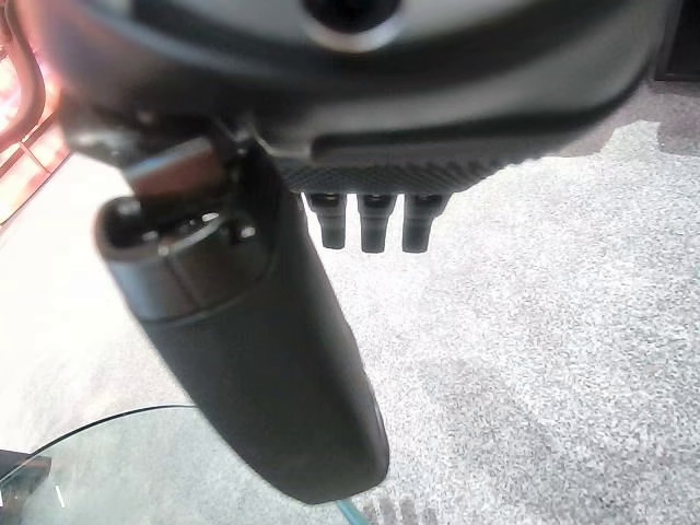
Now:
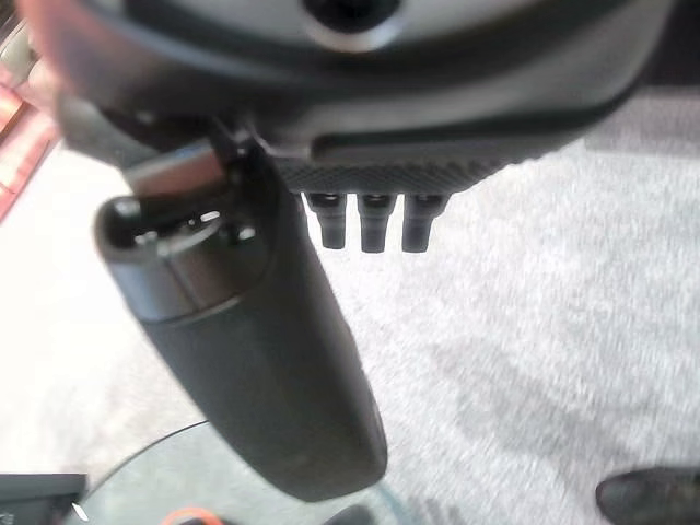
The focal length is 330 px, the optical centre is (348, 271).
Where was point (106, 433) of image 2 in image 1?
[85, 415]
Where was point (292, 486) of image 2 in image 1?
on the gripper
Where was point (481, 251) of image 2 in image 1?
[518, 259]
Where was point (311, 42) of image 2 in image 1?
on the gripper
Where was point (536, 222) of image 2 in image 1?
[587, 232]
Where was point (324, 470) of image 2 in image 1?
on the gripper
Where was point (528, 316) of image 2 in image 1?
[572, 339]
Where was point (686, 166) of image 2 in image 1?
out of view
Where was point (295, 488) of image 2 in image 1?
on the gripper
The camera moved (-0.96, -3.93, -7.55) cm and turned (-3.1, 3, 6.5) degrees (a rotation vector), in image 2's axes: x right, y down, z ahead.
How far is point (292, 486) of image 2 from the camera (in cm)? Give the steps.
In image 1: it moves with the camera, so can't triangulate
Depth ≈ 9.0 cm
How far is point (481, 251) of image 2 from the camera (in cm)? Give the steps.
In image 1: (518, 259)
Lens distortion: small
Corrected for the turn = (518, 259) rotated by (3.1, -3, -6.5) degrees = (494, 224)
Disparity in y = 224 - 251 = -27 px
Pixels from centre = 224 - 271 = -47 px
Depth = (focal length × move down - pixels from centre × move ahead) / disparity = (330 × (-3.93) - (-47) × (-7.55)) / (-27) = (-1296.9 - 354.85) / (-27) = -1651.75 / (-27) = 61.2 cm
